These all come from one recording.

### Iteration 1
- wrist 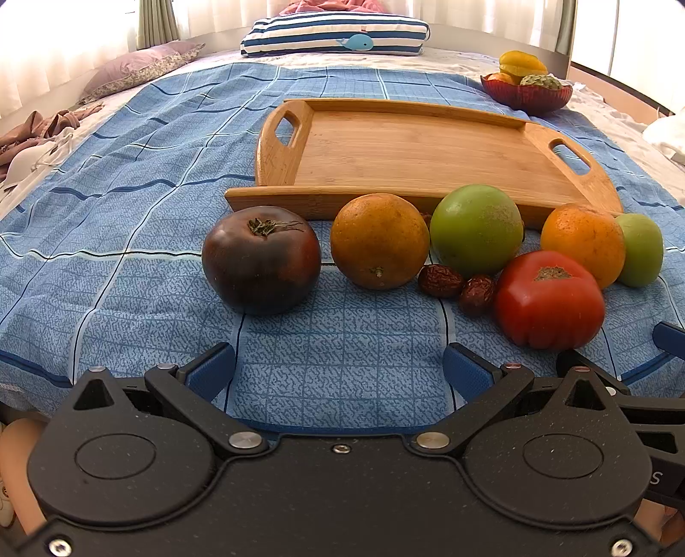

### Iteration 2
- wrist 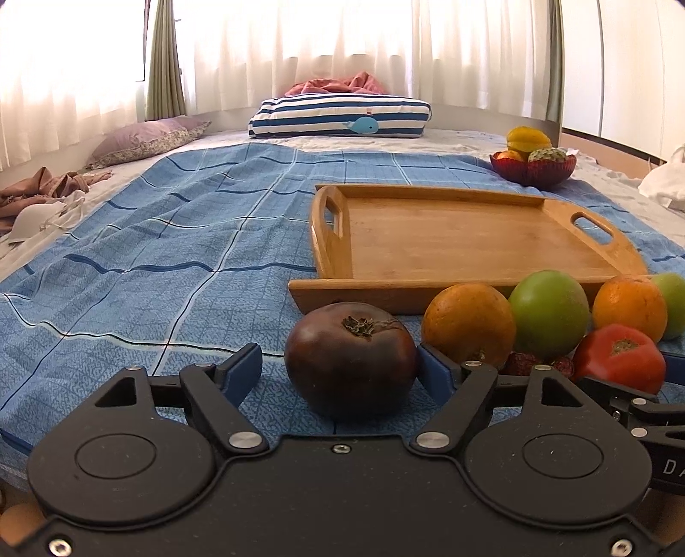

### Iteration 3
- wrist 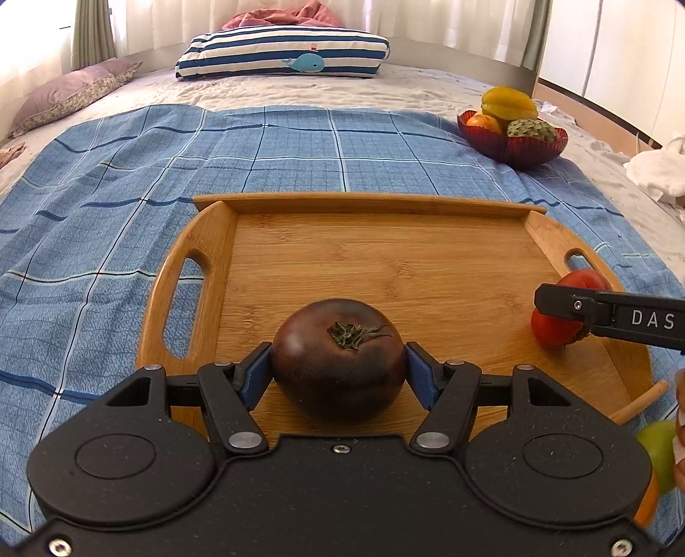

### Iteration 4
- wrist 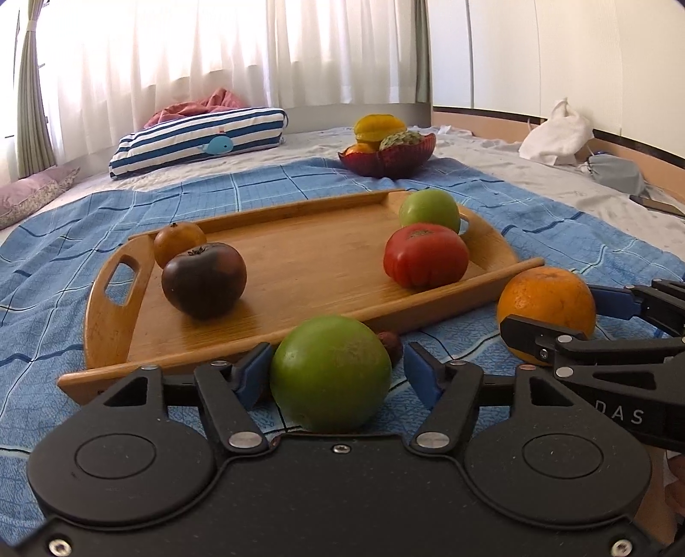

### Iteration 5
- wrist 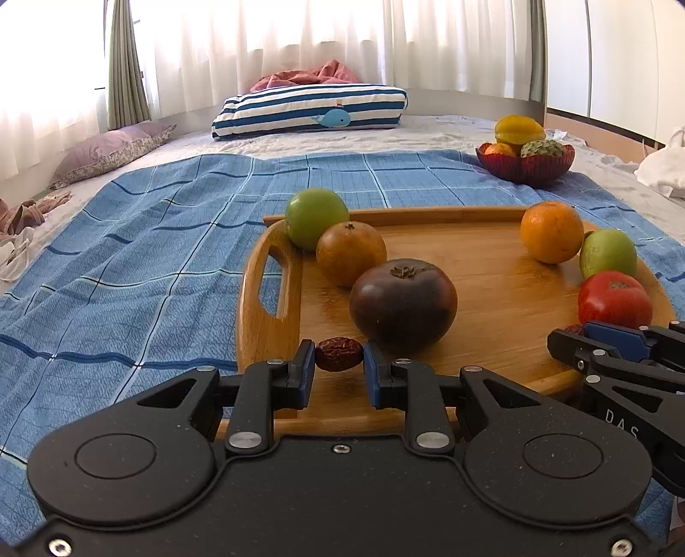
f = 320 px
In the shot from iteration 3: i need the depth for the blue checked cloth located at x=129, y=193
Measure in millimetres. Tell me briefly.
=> 286 mm.
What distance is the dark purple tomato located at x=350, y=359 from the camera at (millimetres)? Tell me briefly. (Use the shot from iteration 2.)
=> 129 mm, roughly.
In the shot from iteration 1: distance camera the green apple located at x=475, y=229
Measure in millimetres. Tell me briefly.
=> About 163 mm.
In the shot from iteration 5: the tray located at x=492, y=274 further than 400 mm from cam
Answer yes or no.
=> No
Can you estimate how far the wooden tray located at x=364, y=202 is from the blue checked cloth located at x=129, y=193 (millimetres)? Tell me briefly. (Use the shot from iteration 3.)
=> About 254 mm, straight-line.
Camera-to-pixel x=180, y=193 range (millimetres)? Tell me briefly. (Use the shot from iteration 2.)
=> Roughly 436 mm.
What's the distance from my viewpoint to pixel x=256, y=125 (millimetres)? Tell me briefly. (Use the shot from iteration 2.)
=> The camera is 1140 mm from pixel x=256, y=125.
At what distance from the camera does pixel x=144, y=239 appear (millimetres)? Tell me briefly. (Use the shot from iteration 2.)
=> 325 mm or so.
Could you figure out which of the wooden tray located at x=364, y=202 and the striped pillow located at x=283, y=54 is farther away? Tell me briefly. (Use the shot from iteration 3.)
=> That would be the striped pillow.
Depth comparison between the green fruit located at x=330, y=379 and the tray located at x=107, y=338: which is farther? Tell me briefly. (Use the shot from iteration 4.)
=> The tray is the farther one.
